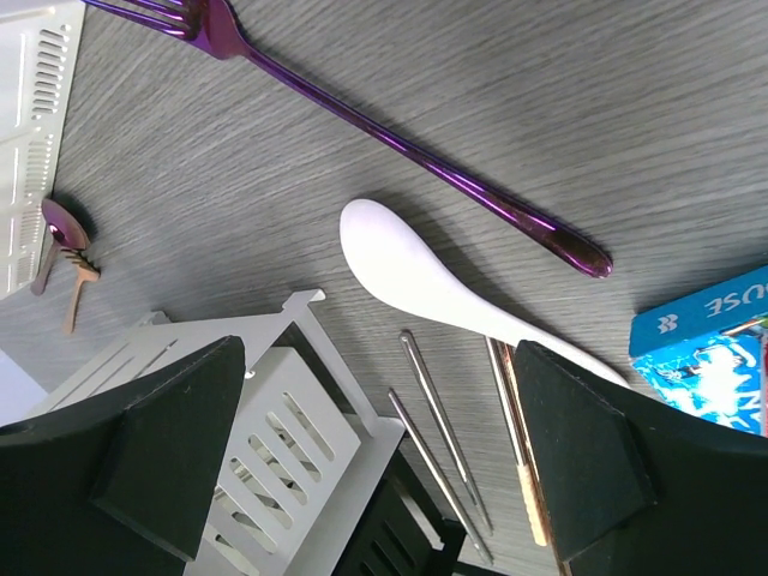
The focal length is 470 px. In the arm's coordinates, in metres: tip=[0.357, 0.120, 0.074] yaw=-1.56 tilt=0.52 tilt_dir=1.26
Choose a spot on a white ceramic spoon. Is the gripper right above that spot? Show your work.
White ceramic spoon: at (396, 267)
Where the gripper would land: (433, 269)
Error right in the image: about -0.014 m
Error up in the image: about -0.003 m
Image right, in the arm's axes = (cos(yaw), sin(yaw)) = (cos(-1.56), sin(-1.56)) = (0.011, -1.000)
Image up, in the arm's axes = (-sin(yaw), cos(yaw)) = (1.000, 0.011)
Move = error right * image right + error up * image up = -0.014 * (0.011, -1.000) + (-0.003) * (1.000, 0.011) = (-0.003, 0.014) m
New position = tip + move = (0.357, 0.120) + (-0.003, 0.014) = (0.354, 0.134) m
Distance to move = sqrt((-0.003)^2 + 0.014^2) = 0.014 m
Lined up (within 0.02 m)? 0.014 < 0.02, so yes
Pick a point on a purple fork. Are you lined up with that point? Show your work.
Purple fork: at (201, 23)
Where the gripper would land: (433, 269)
Error right in the image: about -0.101 m
Error up in the image: about 0.073 m
Image right, in the arm's axes = (cos(yaw), sin(yaw)) = (cos(-1.56), sin(-1.56)) = (0.011, -1.000)
Image up, in the arm's axes = (-sin(yaw), cos(yaw)) = (1.000, 0.011)
Move = error right * image right + error up * image up = -0.101 * (0.011, -1.000) + 0.073 * (1.000, 0.011) = (0.072, 0.102) m
New position = tip + move = (0.357, 0.120) + (0.072, 0.102) = (0.429, 0.222) m
Distance to move = sqrt(0.072^2 + 0.102^2) = 0.125 m
Lined up (within 0.02 m)? 0.125 >= 0.02, so no
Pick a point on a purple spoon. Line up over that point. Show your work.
Purple spoon: at (65, 228)
Where the gripper would land: (433, 269)
Error right in the image: about -0.261 m
Error up in the image: about -0.063 m, ignoring height (the point only appears above the landing spot because of the viewpoint)
Image right, in the arm's axes = (cos(yaw), sin(yaw)) = (cos(-1.56), sin(-1.56)) = (0.011, -1.000)
Image up, in the arm's axes = (-sin(yaw), cos(yaw)) = (1.000, 0.011)
Move = error right * image right + error up * image up = -0.261 * (0.011, -1.000) + (-0.063) * (1.000, 0.011) = (-0.066, 0.260) m
New position = tip + move = (0.357, 0.120) + (-0.066, 0.260) = (0.291, 0.380) m
Distance to move = sqrt((-0.066)^2 + 0.260^2) = 0.268 m
Lined up before the move (within 0.02 m)? 0.268 >= 0.02, so no
